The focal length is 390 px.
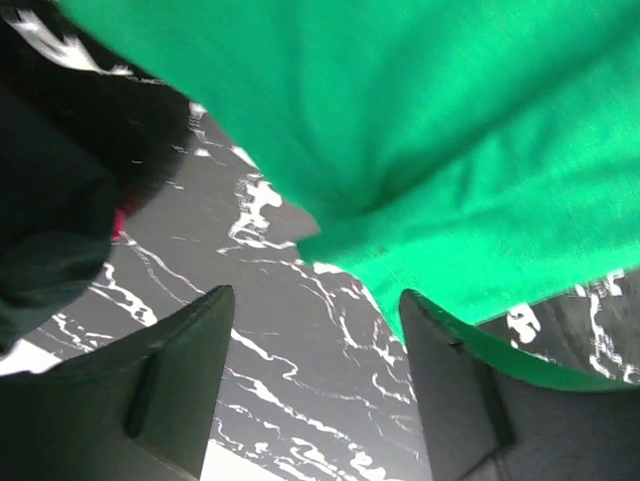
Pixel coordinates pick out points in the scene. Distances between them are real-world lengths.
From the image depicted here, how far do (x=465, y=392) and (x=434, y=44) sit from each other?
0.311 feet

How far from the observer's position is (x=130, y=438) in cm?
6.7

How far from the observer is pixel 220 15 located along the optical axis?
0.382ft

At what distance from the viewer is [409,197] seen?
0.138m

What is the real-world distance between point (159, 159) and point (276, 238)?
2.35 inches

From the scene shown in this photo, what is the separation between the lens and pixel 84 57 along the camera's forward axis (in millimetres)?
136

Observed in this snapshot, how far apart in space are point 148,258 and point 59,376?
149mm

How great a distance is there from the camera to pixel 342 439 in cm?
31.5

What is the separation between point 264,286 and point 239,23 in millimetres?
123

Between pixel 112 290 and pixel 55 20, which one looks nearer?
pixel 55 20

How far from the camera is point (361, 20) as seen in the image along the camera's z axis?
0.375 ft

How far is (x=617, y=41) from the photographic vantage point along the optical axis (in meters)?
0.108

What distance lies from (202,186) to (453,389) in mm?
125

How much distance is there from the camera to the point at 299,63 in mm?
124

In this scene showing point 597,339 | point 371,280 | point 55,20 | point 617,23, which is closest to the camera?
point 617,23

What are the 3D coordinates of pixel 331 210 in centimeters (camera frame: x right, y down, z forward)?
(0.4, -1.1, 15.1)

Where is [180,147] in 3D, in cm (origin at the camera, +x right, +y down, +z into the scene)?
(-5.5, -3.7, 15.5)

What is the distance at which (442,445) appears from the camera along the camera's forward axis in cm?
9.6

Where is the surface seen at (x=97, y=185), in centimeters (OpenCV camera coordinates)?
(-8.1, -2.0, 14.2)

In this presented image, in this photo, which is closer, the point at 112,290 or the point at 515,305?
the point at 515,305

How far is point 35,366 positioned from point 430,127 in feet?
1.101

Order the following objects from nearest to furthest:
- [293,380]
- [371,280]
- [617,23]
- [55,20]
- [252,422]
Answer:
[617,23] → [55,20] → [371,280] → [293,380] → [252,422]

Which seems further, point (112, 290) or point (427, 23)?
point (112, 290)
